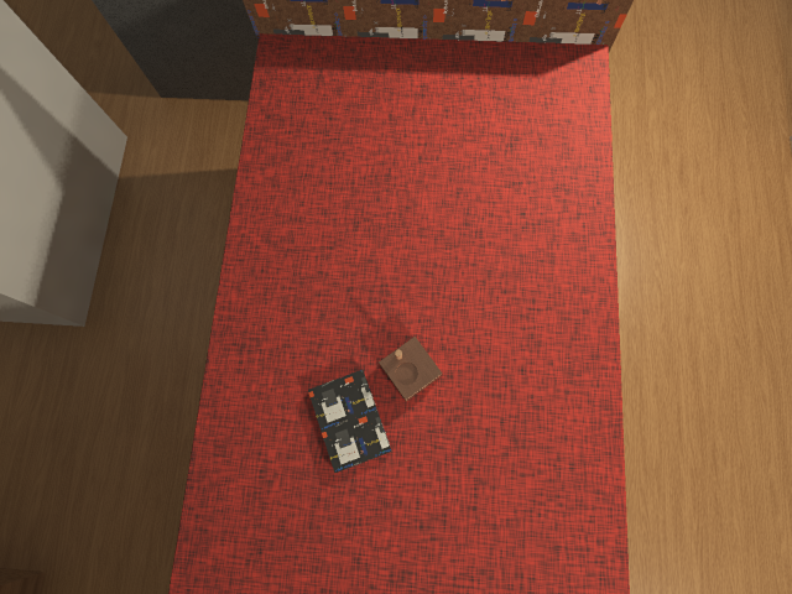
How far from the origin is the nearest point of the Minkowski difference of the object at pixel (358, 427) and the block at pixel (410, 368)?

0.035 metres

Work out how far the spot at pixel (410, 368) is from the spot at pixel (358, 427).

0.155 metres

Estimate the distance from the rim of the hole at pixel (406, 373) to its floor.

0.006 metres

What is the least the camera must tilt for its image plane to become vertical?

74°

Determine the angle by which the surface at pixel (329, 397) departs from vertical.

90°

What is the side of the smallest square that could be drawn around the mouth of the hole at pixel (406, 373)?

0.045 metres

